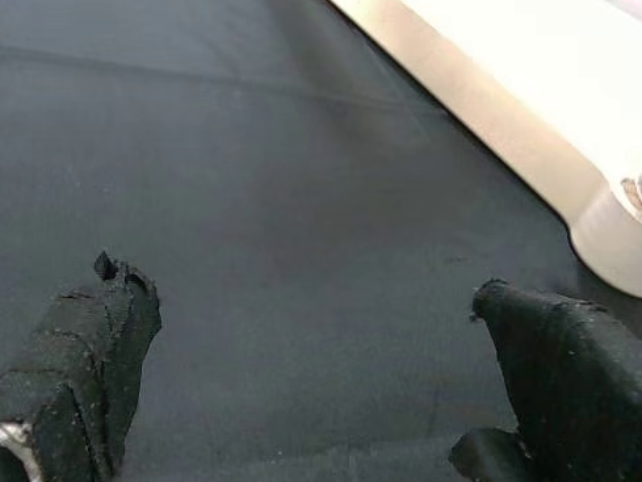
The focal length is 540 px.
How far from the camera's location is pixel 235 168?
9.28 inches

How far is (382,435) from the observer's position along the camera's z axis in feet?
0.598

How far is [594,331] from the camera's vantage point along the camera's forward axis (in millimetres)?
80

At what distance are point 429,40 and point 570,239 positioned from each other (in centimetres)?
14.9

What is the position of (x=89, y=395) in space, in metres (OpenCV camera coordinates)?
(-0.031, 0.021, 0.071)

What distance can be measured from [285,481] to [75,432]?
10.5 cm

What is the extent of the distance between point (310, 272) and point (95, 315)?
139mm

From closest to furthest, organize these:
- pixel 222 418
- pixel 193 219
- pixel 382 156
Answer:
pixel 222 418 → pixel 193 219 → pixel 382 156

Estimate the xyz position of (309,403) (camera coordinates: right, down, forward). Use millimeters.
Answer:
(-4, 54, 179)

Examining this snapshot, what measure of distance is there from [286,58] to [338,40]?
58mm

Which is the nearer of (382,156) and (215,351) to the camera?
(215,351)

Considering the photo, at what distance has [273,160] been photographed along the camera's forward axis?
24.8cm

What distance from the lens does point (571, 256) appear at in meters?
0.286

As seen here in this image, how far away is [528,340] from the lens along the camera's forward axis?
0.092m

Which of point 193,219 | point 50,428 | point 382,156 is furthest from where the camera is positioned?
point 382,156

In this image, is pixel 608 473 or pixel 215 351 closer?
pixel 608 473

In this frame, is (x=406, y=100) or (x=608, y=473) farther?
(x=406, y=100)

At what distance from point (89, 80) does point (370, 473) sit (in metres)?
0.203

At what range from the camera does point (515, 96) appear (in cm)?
31.0

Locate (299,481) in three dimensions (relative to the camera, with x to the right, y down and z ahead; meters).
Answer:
(-0.006, 0.072, 0.162)

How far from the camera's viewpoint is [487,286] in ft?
0.356

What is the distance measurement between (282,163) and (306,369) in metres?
0.103

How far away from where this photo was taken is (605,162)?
285 millimetres
